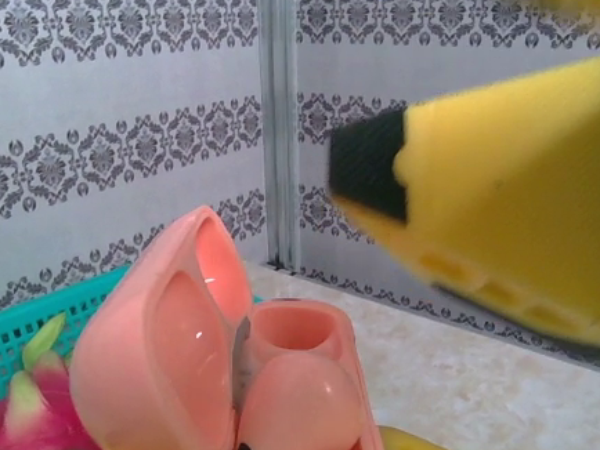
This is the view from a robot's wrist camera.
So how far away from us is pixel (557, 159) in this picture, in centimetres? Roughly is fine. about 10 cm
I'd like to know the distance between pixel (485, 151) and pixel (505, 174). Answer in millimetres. about 6 mm
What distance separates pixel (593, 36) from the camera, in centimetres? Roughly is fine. about 54 cm
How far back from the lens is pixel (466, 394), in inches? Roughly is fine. about 20 in
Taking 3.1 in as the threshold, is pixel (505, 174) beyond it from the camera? yes
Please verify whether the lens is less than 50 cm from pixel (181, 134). no
